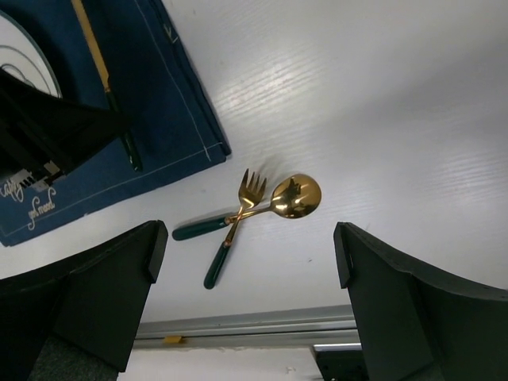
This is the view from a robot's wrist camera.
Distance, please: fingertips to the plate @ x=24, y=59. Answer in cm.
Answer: 35.8 cm.
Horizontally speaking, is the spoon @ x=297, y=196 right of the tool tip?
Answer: Yes.
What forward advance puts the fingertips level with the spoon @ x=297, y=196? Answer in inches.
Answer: 4.0 in.
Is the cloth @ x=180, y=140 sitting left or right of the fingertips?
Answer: Left.
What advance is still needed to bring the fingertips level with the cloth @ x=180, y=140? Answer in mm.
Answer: 158 mm.
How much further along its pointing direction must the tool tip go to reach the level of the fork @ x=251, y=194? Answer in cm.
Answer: 11.1 cm.
